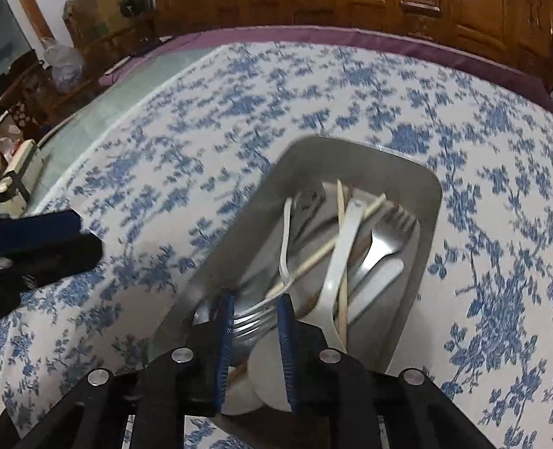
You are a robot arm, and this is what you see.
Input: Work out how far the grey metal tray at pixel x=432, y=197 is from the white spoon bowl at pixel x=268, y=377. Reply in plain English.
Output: The distance from the grey metal tray at pixel x=432, y=197 to the white spoon bowl at pixel x=268, y=377 is 16.4 centimeters.
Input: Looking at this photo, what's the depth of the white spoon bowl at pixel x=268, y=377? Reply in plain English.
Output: The range from the camera to the white spoon bowl at pixel x=268, y=377 is 13.2 centimeters.
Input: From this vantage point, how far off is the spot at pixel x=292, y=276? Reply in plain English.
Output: The spot at pixel x=292, y=276 lies at roughly 20.3 centimeters from the camera.
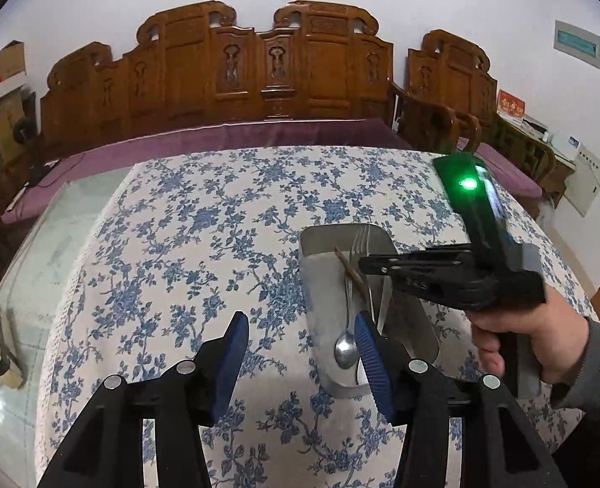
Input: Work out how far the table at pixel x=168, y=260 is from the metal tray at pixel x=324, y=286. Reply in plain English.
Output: The distance from the table at pixel x=168, y=260 to the metal tray at pixel x=324, y=286 is 23.4 centimeters.
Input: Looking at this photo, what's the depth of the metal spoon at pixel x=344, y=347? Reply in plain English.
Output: The range from the camera to the metal spoon at pixel x=344, y=347 is 26.5 centimeters.
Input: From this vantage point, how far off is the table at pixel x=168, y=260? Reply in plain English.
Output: The table at pixel x=168, y=260 lies at roughly 35.7 centimeters from the camera.
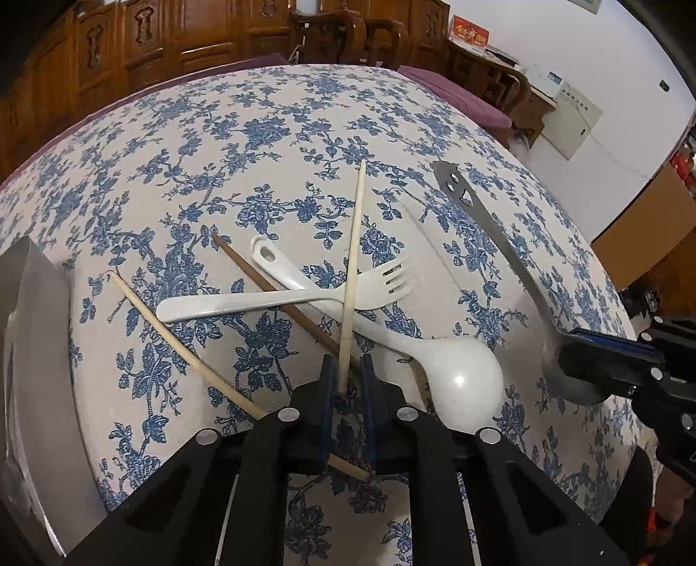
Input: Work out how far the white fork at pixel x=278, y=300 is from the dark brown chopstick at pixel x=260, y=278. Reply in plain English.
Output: The distance from the white fork at pixel x=278, y=300 to the dark brown chopstick at pixel x=260, y=278 is 1.8 centimeters.
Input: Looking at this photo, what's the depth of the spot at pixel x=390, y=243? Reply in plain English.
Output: The range from the camera to the spot at pixel x=390, y=243 is 17.9 centimeters.
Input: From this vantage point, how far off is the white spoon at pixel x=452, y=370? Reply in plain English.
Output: The white spoon at pixel x=452, y=370 lies at roughly 12.1 centimeters from the camera.
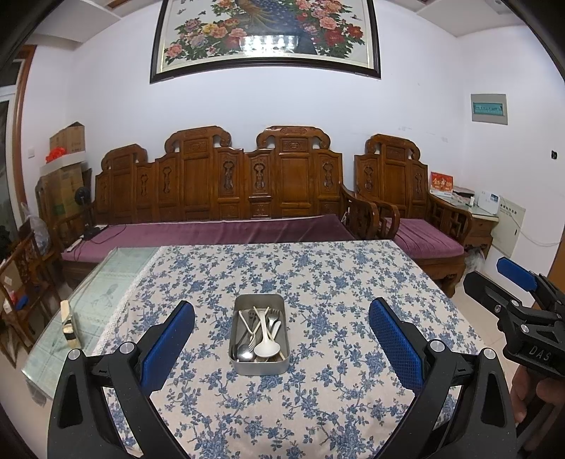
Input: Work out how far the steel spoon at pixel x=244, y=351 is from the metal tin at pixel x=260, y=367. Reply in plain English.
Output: The distance from the steel spoon at pixel x=244, y=351 to the metal tin at pixel x=260, y=367 is 7.6 centimeters.
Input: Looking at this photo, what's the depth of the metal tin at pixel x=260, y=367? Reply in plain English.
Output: The range from the camera to the metal tin at pixel x=260, y=367 is 36.9 centimeters.
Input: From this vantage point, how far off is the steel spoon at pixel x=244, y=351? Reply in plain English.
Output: The steel spoon at pixel x=244, y=351 lies at roughly 43.3 centimeters from the camera.
